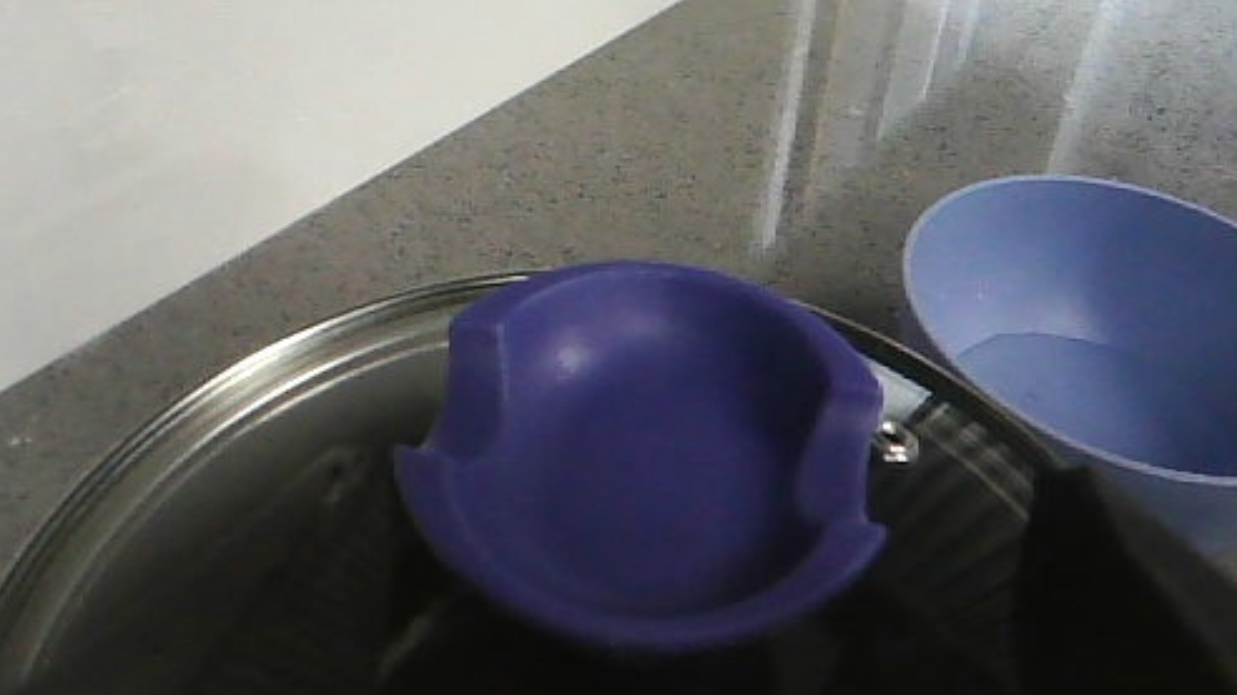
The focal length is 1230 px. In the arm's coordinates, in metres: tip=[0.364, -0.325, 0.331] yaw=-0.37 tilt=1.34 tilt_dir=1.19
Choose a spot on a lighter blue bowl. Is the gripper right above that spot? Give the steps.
Lighter blue bowl: at (1152, 334)
Spot straight below the gripper: (695, 664)
Gap right in the picture: about 0.179 m
Gap up in the picture: about 0.270 m
Picture right, in the arm's axes = (cos(yaw), sin(yaw)) = (cos(-0.37), sin(-0.37)) = (0.932, -0.362)
Picture up, in the arm's axes = (-sin(yaw), cos(yaw)) = (0.362, 0.932)
Move = gap right * picture right + gap up * picture up = 0.179 * (0.932, -0.362) + 0.270 * (0.362, 0.932) = (0.265, 0.187) m
Goal = tip + move = (0.364, -0.325) + (0.265, 0.187) = (0.629, -0.138) m
Distance to move = sqrt(0.265^2 + 0.187^2) = 0.324 m
Lined up (within 0.02 m)? 0.324 >= 0.02, so no
